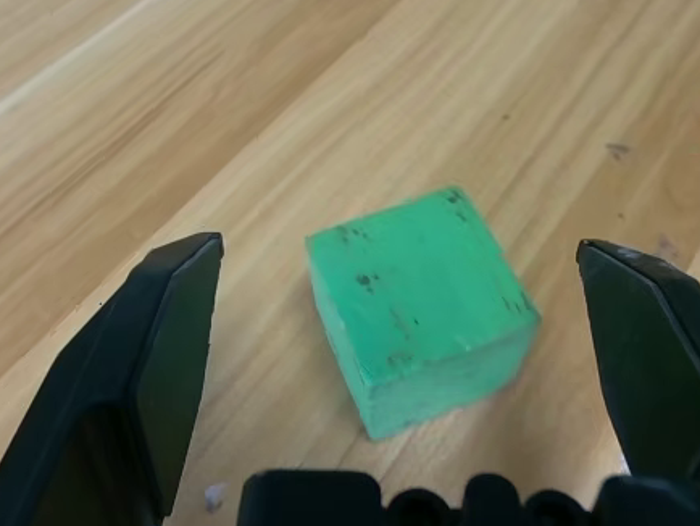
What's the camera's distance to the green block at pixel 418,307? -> 13.6cm.
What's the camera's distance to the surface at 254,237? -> 19.3cm.
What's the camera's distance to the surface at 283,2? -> 25.5cm.
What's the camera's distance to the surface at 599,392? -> 16.4cm.
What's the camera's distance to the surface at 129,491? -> 8.4cm.
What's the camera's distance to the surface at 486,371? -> 14.7cm.
